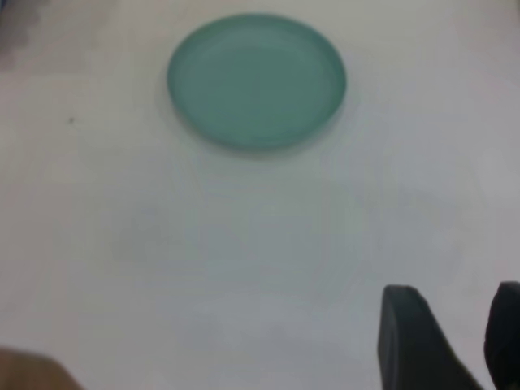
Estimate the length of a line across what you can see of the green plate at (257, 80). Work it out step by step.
True span ≈ 20.3 cm
Edges: (168, 81), (345, 81)
Apparent span = 345 − 168 = 177 px
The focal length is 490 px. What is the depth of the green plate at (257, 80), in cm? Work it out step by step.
Depth = focal length × true span / apparent span = 490 × 20.3 / 177 = 56.2 cm
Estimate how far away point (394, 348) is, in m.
0.107
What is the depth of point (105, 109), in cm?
55.8
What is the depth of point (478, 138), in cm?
54.5
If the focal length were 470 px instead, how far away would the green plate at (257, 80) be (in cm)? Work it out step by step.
Depth = focal length × true span / apparent span = 470 × 20.3 / 177 = 53.9 cm
